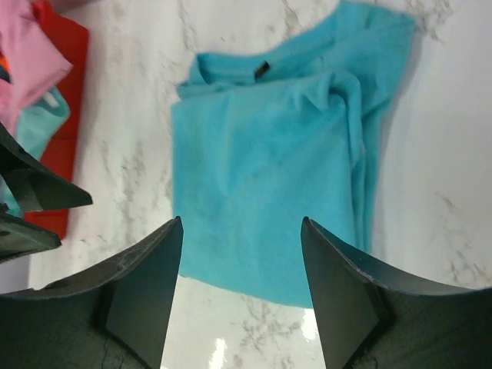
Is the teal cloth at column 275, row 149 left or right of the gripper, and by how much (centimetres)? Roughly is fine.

Approximately 3 cm right.

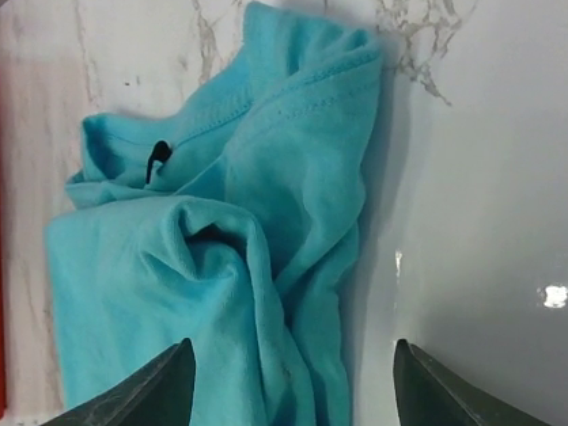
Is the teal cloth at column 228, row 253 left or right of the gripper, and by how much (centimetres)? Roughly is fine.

Approximately 2 cm left.

